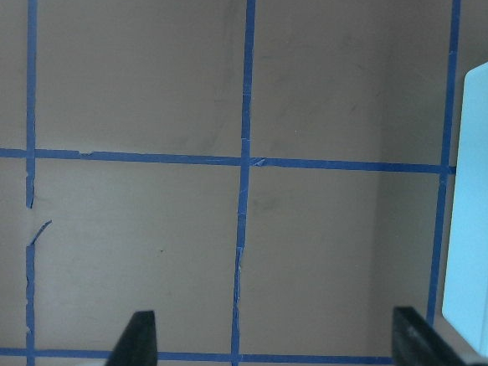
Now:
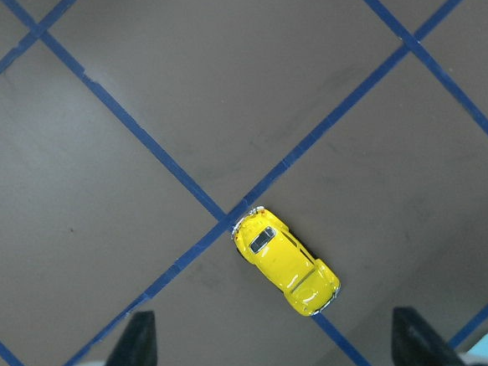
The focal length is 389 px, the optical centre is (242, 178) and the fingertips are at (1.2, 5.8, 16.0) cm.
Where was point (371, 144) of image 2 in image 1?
[286, 33]
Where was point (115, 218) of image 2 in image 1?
[179, 220]
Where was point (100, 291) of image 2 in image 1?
[211, 270]
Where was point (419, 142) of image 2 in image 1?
[314, 4]
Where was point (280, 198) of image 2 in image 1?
[263, 117]
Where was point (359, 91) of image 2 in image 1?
[250, 7]
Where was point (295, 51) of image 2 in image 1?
[189, 21]
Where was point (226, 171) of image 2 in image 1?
[216, 131]
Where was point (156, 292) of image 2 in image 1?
[244, 240]
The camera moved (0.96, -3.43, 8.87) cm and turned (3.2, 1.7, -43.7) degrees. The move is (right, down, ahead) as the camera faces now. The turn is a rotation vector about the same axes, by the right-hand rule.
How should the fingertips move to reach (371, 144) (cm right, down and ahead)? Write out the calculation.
Same point in image 1: (286, 33)
Lens distortion: small
With the camera's turn undone = (286, 33) rotated by (-3.2, -1.7, 43.7) degrees = (353, 121)
Parallax in y = 121 − 144 = -23 px
Pixels from centre = 121 − 178 = -57 px
Depth = (focal length × move down − pixels from centre × move ahead) ÷ parallax = (389 × (-3.43) − (-57) × 8.87) ÷ (-23) = (-1334.27 − (-505.59)) ÷ (-23) = -828.68 ÷ (-23) = 36.0 cm
Right of the camera = (x − centre x) × depth ÷ focal length = (371 − 242) × 36.0 ÷ 389 = 11.9 cm
Down from the camera = (y − centre y) × depth ÷ focal length = (144 − 178) × 36.0 ÷ 389 = -3.1 cm
Offset = (right, down, depth) − fingertips = (11.9, -3.1, 36.0) − (1.2, 5.8, 16.0) = (10.7, -8.9, 20.0) cm
Between the fingers? no
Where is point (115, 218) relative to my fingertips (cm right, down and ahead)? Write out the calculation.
Same point in image 1: (179, 220)
Lens distortion: small
With the camera's turn undone = (179, 220) rotated by (-3.2, -1.7, 43.7) degrees = (148, 180)
Parallax in y = 180 − 218 = -38 px
Pixels from centre = 180 − 178 = 2 px
Depth = (focal length × move down − pixels from centre × move ahead) ÷ parallax = (389 × (-3.43) − 2 × 8.87) ÷ (-38) = (-1334.27 − 17.74) ÷ (-38) = -1352.01 ÷ (-38) = 35.6 cm
Right of the camera = (x − centre x) × depth ÷ focal length = (115 − 242) × 35.6 ÷ 389 = -11.6 cm
Down from the camera = (y − centre y) × depth ÷ focal length = (218 − 178) × 35.6 ÷ 389 = 3.7 cm
Offset = (right, down, depth) − fingertips = (-11.6, 3.7, 35.6) − (1.2, 5.8, 16.0) = (-12.8, -2.1, 19.6) cm
Between the fingers? no
